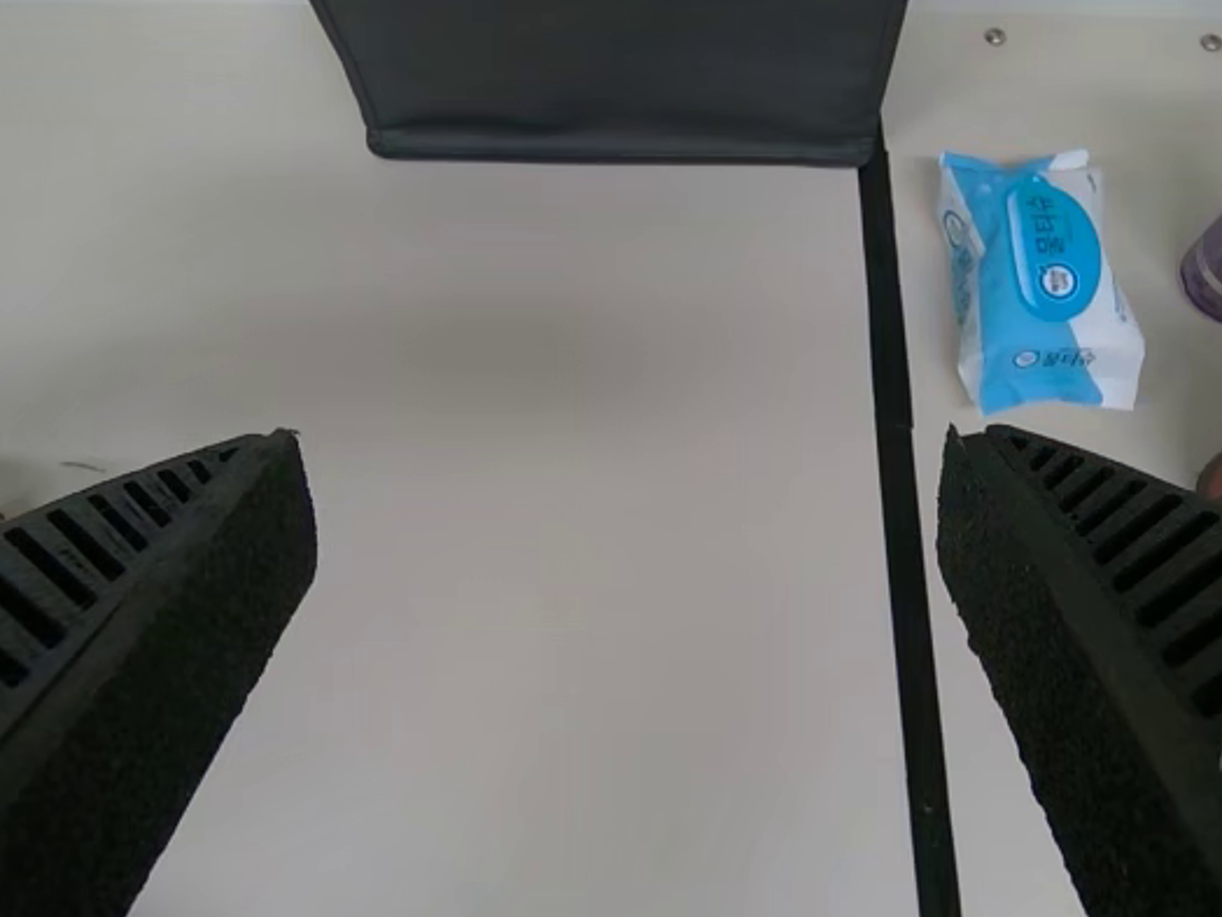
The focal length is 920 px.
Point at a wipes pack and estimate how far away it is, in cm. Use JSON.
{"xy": [1050, 332], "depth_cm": 44.0}
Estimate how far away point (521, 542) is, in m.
0.445
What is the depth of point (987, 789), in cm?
40.2
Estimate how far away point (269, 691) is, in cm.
41.4
